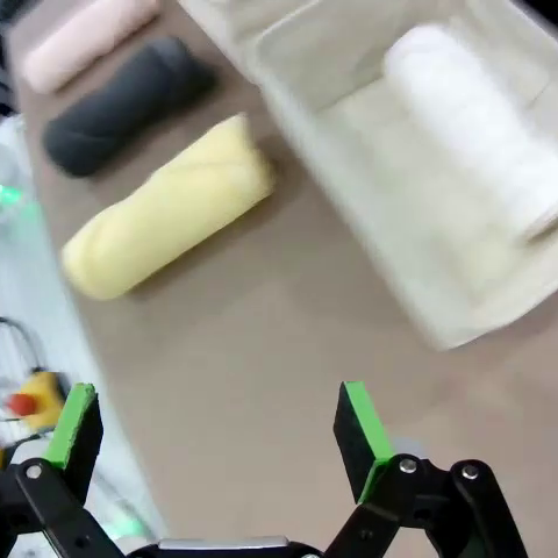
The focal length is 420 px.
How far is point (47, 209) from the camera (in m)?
0.52
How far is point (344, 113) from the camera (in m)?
0.38
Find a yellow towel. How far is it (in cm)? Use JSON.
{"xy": [169, 209], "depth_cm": 36.9}
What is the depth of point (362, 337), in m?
0.35
